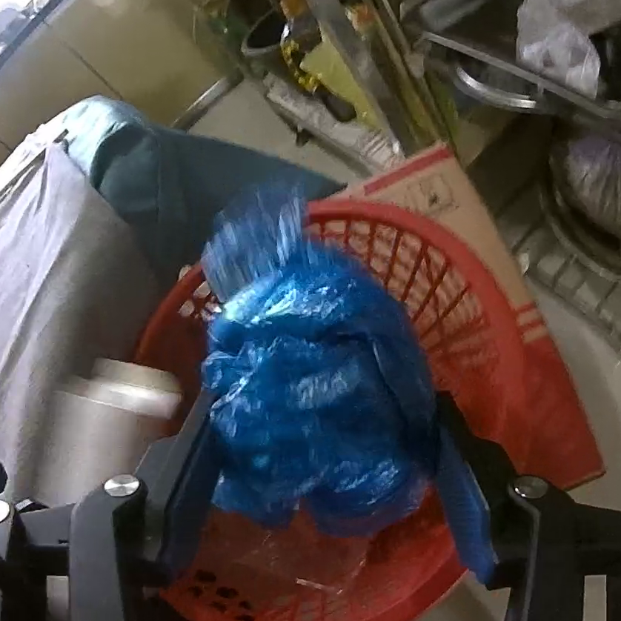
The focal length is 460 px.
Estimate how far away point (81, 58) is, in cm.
131.4
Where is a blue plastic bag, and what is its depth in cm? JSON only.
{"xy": [315, 372], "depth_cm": 10.2}
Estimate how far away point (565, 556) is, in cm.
5.5
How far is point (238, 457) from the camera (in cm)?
9.7
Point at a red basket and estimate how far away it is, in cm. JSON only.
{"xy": [360, 616], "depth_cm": 14.8}
